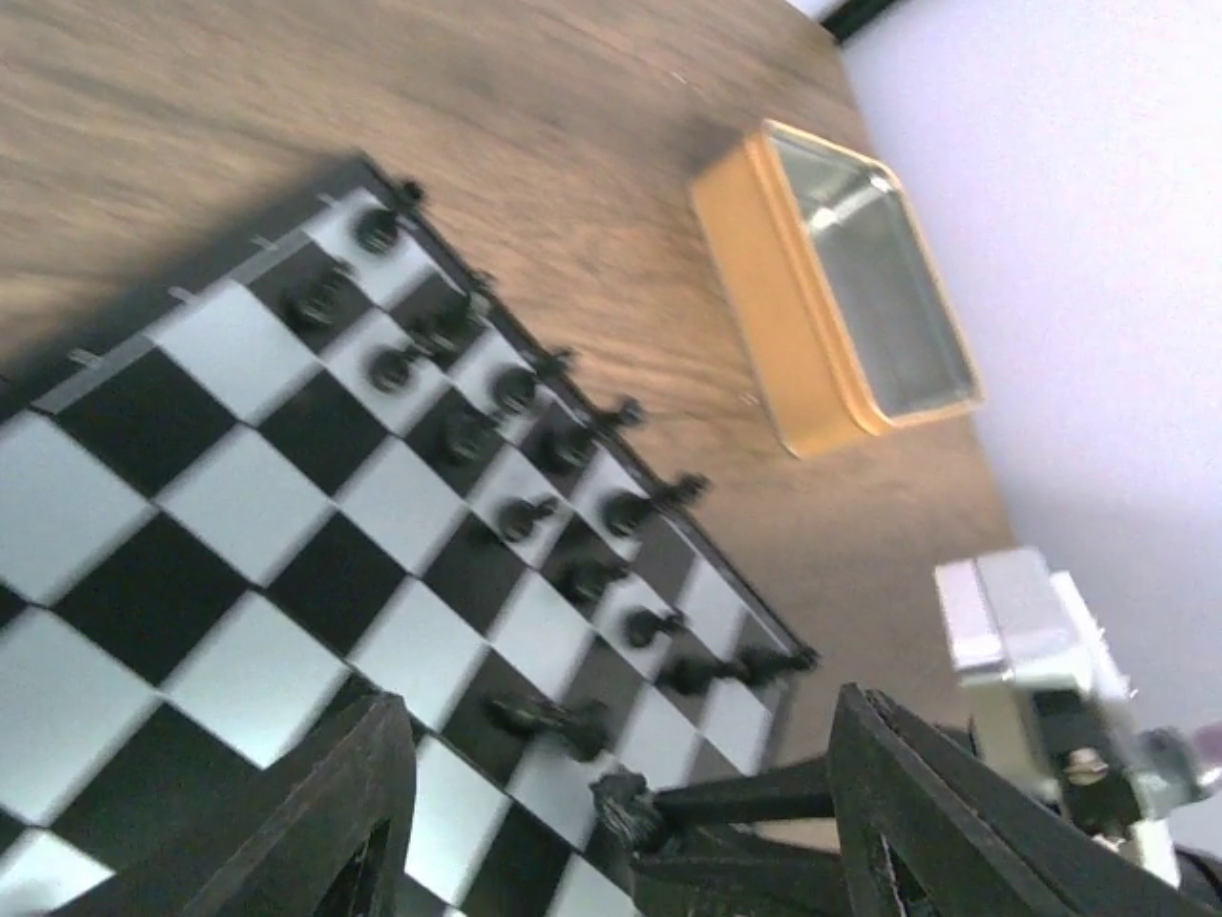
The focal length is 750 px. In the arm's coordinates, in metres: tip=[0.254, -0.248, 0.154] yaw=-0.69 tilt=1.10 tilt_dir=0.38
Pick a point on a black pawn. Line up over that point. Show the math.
Black pawn: at (642, 625)
Where the gripper would land: (260, 783)
Gap right in the picture ≈ 0.124 m
Gap up in the picture ≈ 0.059 m
Picture right, in the arm's axes = (cos(yaw), sin(yaw)) = (cos(-0.69), sin(-0.69)) = (0.771, -0.637)
Picture up, in the arm's axes = (-sin(yaw), cos(yaw)) = (0.637, 0.771)
Move = gap right · picture right + gap up · picture up = 0.124 · (0.771, -0.637) + 0.059 · (0.637, 0.771) = (0.133, -0.033) m
Target = tip + move = (0.254, -0.248) + (0.133, -0.033) = (0.387, -0.281) m
Distance to move = √(0.133² + (-0.033)²) = 0.137 m
Lined up before moving (within 0.02 m)? 0.137 ≥ 0.02, so no
